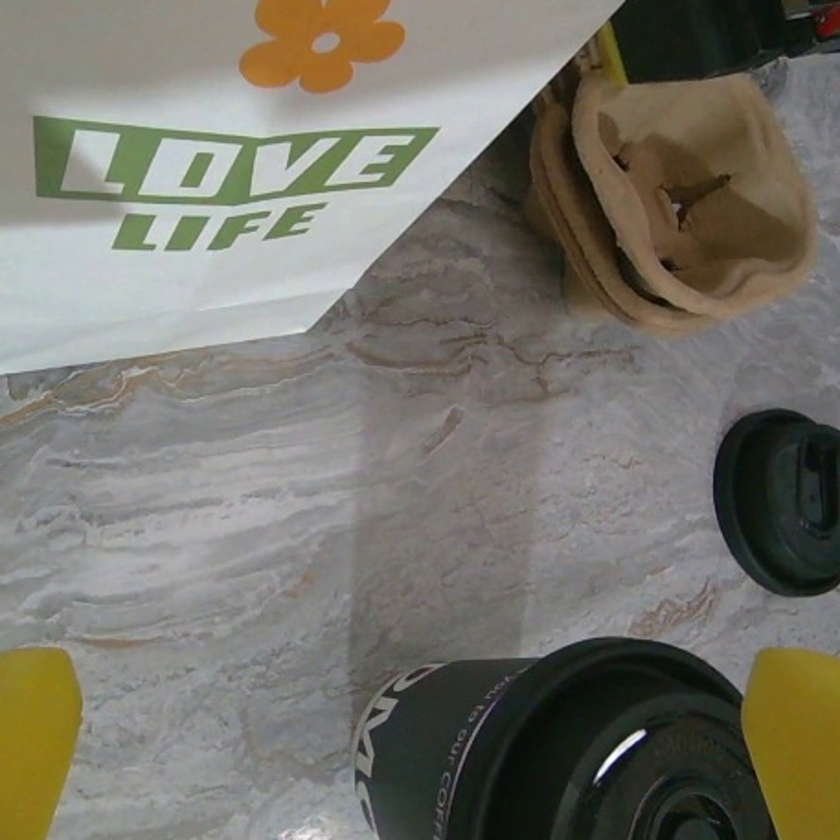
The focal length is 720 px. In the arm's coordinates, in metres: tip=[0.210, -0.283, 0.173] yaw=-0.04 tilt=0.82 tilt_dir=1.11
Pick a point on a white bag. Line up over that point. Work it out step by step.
White bag: at (157, 164)
Spot straight below the gripper: (213, 652)
Offset right in the picture ≈ -0.037 m
Offset up in the picture ≈ 0.086 m
Picture right, in the arm's axes = (cos(yaw), sin(yaw)) = (cos(-0.04), sin(-0.04)) = (0.999, -0.040)
Picture up, in the arm's axes = (-sin(yaw), cos(yaw)) = (0.040, 0.999)
Move = offset right × picture right + offset up × picture up = -0.037 × (0.999, -0.040) + 0.086 × (0.040, 0.999) = (-0.034, 0.087) m
New position = tip + move = (0.210, -0.283) + (-0.034, 0.087) = (0.176, -0.196) m
Length of the move = √((-0.034)² + 0.087²) = 0.093 m
Lined up before moving (within 0.02 m)? 0.093 ≥ 0.02, so no
